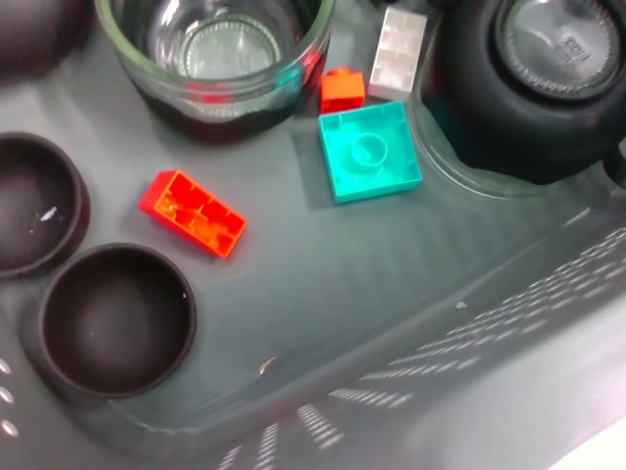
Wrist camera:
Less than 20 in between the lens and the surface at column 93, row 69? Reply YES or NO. YES
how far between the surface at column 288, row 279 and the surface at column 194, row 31 Approx. 4.0 in
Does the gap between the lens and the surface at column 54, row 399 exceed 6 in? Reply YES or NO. YES
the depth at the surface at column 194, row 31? Approx. 9.1 in
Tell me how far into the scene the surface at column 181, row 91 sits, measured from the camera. Approx. 7.2 in
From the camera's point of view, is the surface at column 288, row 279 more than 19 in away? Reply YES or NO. NO
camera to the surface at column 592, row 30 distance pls Approx. 7.3 in
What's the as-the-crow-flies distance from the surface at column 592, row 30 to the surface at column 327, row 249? Approx. 4.3 in
